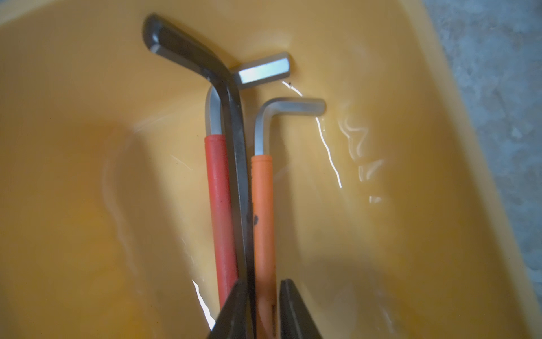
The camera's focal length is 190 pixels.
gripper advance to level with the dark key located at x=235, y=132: 3.3 centimeters
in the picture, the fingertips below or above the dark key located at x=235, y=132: Below
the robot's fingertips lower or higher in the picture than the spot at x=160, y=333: Higher
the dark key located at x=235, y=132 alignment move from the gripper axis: Left: 1.6 centimeters, up: 6.3 centimeters
